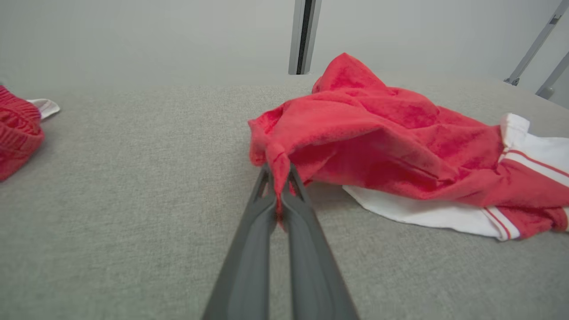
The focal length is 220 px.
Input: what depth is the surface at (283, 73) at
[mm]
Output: 682 mm
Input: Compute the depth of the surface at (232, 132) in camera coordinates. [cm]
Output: 22.6 cm
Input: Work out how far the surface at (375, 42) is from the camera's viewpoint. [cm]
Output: 69.6 cm
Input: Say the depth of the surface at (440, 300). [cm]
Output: 12.8 cm
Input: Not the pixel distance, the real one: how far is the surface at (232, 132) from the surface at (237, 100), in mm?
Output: 77 mm
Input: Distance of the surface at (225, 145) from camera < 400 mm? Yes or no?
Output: Yes
